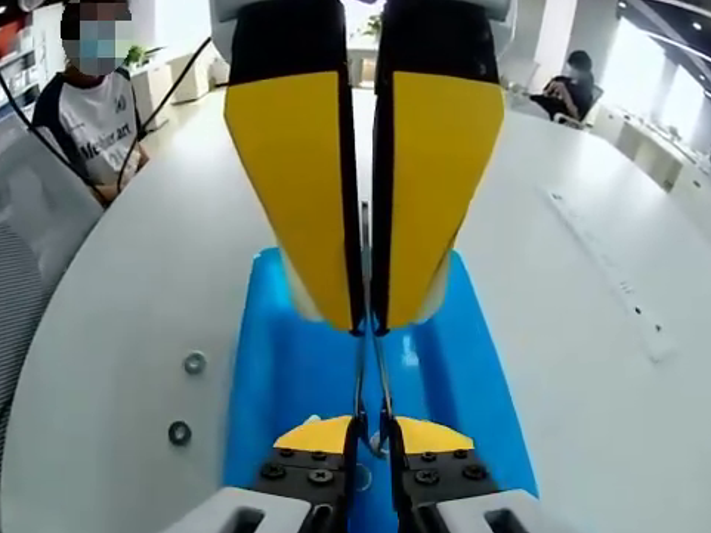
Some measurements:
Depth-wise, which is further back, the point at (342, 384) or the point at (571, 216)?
the point at (571, 216)

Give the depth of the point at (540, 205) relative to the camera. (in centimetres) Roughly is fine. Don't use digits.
thirty-four centimetres

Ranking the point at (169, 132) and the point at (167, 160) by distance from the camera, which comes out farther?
the point at (169, 132)

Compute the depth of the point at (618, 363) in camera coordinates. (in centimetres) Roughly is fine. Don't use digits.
eighteen centimetres

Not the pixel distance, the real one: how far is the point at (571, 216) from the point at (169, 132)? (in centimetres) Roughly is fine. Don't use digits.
three hundred thirty centimetres

